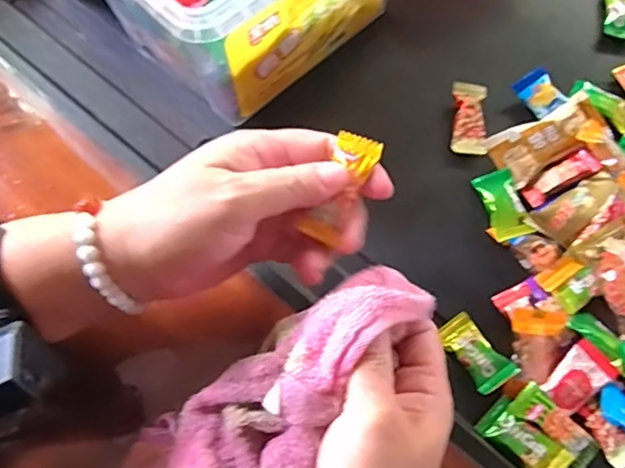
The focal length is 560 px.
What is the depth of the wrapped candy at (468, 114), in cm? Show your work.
Edge pixels: (469, 83), (469, 155)
Actual span ≈ 5.3 cm
Span in pixels = 155 − 83 = 72 px
Distance from the camera = focal length × actual span ÷ span in pixels = 560 × 5.3 ÷ 72 = 41.2 cm
